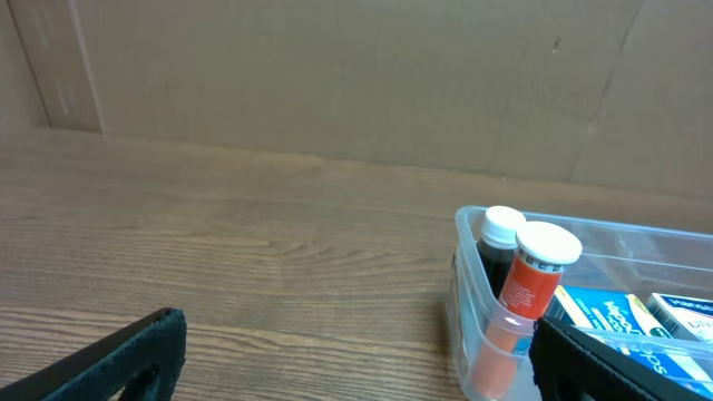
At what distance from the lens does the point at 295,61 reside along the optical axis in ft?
1.804

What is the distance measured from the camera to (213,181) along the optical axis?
1.667ft

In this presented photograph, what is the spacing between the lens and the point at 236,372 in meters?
0.262

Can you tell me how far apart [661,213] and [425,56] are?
44.4 centimetres

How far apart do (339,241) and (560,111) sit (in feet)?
1.405

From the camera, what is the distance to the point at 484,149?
0.611 m

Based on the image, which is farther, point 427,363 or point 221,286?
point 221,286

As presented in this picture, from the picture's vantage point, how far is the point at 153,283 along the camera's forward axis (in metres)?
0.329

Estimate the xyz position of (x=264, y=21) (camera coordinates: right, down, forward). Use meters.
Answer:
(-0.136, -0.262, 0.524)

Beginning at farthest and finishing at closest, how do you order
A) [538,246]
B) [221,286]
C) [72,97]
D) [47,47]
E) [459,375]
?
[72,97], [47,47], [221,286], [459,375], [538,246]

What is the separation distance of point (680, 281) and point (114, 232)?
1.850 feet

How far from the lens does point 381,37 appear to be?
0.531 meters

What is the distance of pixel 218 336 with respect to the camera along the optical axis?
287 millimetres

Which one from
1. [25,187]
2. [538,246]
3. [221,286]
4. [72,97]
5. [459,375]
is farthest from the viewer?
[72,97]

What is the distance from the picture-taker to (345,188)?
0.527m

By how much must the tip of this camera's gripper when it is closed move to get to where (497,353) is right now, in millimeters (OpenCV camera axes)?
(86, 59, 124)

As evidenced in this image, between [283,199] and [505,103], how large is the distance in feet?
1.241

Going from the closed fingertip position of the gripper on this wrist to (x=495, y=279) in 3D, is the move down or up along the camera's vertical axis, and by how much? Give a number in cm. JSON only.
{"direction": "down", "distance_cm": 2.5}

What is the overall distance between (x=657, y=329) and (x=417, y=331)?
19.2 centimetres

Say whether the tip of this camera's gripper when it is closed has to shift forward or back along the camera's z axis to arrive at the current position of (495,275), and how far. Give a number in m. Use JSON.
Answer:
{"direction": "forward", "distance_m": 0.176}

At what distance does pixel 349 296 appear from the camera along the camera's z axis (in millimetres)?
341

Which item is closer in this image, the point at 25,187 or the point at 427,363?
the point at 427,363

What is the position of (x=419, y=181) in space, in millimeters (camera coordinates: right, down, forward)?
(98, -32, 574)

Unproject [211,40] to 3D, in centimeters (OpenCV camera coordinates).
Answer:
(-21.9, -24.0, 53.7)

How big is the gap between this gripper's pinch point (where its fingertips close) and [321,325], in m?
0.226

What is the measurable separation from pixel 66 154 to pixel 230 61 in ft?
0.917
